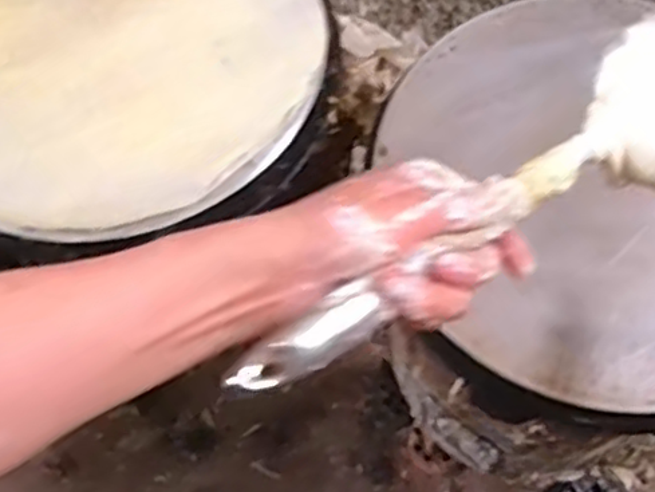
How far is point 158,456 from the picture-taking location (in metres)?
1.411

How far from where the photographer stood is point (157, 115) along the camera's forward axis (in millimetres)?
703

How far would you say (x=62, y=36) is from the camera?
75.7 cm

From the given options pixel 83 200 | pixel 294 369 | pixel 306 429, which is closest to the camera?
pixel 294 369

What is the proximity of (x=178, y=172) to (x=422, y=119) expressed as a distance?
21.3cm

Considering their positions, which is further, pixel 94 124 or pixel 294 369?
pixel 94 124

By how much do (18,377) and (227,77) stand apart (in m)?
0.423

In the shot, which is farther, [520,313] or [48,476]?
[48,476]

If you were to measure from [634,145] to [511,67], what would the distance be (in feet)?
0.901

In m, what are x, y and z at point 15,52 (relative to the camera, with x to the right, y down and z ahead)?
(-0.289, -0.180, 0.750)

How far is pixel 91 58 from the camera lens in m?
0.742

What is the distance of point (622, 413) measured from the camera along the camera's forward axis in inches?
22.54

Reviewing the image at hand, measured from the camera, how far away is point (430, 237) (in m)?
0.354

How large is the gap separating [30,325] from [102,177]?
35.2cm

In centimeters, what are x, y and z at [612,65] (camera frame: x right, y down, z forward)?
(16.4, -10.4, 44.0)

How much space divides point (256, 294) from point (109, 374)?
2.86 inches

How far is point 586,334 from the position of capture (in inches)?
23.43

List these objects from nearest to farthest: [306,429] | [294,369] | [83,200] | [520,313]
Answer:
[294,369], [520,313], [83,200], [306,429]

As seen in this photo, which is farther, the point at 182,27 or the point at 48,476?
the point at 48,476

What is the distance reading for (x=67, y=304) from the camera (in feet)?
1.134

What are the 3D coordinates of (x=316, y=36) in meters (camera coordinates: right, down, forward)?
(-0.010, -0.192, 0.719)

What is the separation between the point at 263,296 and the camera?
1.160 ft

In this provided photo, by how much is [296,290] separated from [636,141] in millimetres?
218
